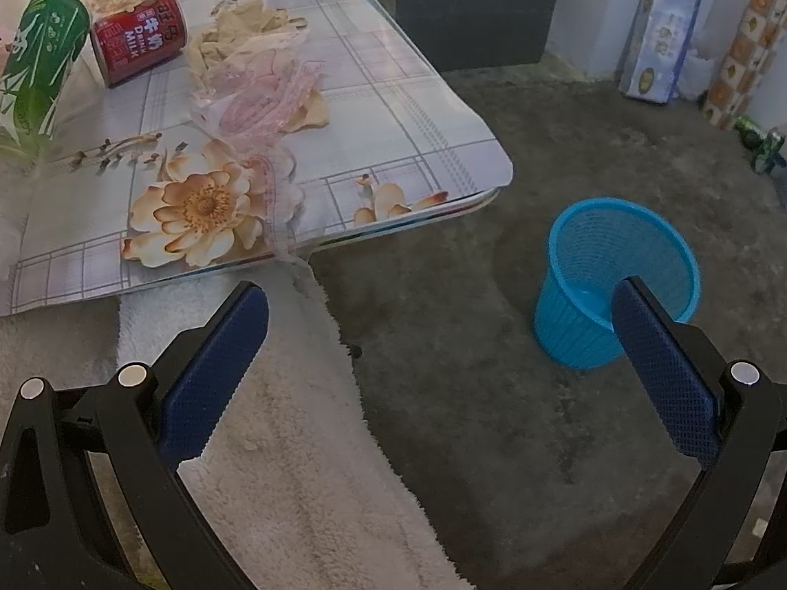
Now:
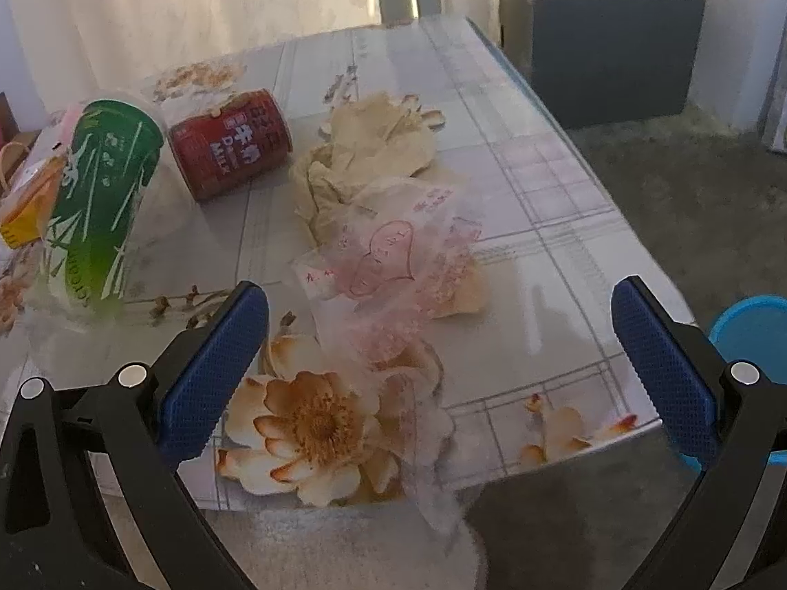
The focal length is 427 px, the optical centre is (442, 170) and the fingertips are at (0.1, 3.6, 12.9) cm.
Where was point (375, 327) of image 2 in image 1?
[246, 133]
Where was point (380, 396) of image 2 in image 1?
[249, 180]
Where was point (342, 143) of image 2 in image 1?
[226, 30]
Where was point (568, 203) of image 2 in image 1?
[398, 69]
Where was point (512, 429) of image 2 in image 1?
[347, 197]
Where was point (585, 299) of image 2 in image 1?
[406, 121]
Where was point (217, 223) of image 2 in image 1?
[123, 98]
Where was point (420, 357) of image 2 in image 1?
[279, 153]
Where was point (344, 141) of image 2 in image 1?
[227, 29]
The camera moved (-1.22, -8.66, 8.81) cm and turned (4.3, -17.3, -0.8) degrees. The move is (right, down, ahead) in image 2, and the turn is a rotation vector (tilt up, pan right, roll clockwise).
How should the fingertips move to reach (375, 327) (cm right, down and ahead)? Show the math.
Same point in image 1: (246, 133)
Lens distortion: too large to triangulate
Depth by eye ≈ 22.1 cm
Right of the camera ≈ -3.7 cm
Down from the camera ≈ 8.6 cm
Offset = (right, down, depth) − fingertips = (-3.7, 8.6, 22.1) − (0.1, 3.6, 12.9) = (-3.8, 5.0, 9.2) cm
Between the fingers? no
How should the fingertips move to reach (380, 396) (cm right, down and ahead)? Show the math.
Same point in image 1: (249, 180)
Lens distortion: too large to triangulate
Depth by eye ≈ 19.1 cm
Right of the camera ≈ -3.1 cm
Down from the camera ≈ 11.3 cm
Offset = (right, down, depth) − fingertips = (-3.1, 11.3, 19.1) − (0.1, 3.6, 12.9) = (-3.2, 7.7, 6.2) cm
Between the fingers? no
